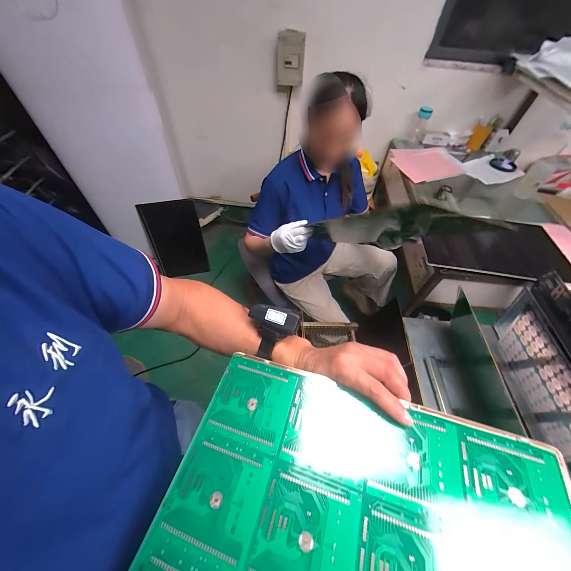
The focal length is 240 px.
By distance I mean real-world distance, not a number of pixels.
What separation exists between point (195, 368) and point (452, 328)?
132.5 centimetres

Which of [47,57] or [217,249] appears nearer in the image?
[47,57]

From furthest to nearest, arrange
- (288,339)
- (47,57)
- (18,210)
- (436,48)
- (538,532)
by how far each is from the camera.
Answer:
(436,48) > (47,57) > (288,339) > (538,532) > (18,210)

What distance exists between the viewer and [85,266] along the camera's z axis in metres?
0.233

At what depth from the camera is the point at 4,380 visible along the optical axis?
0.154m

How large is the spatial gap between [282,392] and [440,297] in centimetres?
89.1

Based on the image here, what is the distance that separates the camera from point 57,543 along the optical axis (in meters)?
0.168

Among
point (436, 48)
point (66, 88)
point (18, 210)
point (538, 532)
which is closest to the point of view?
point (18, 210)

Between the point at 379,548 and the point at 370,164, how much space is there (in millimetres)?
1610

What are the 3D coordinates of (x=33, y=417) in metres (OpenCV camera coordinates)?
(-0.166, 0.087, 0.162)

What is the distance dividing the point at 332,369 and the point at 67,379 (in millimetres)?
240

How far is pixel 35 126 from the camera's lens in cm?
109.0

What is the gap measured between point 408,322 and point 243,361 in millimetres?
959

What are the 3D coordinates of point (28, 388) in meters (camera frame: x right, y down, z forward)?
(-0.172, 0.069, 0.163)

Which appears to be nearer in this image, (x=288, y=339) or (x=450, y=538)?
(x=450, y=538)

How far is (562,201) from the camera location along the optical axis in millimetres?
1530

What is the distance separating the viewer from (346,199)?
947 millimetres

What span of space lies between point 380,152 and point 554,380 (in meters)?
1.352

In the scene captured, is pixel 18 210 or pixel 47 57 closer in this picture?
pixel 18 210

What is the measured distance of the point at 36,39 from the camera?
84.1 centimetres

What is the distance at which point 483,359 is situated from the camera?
2.907 ft

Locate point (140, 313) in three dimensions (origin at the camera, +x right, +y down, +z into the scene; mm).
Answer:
(-173, 33, 291)

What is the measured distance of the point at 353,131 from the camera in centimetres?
70.5
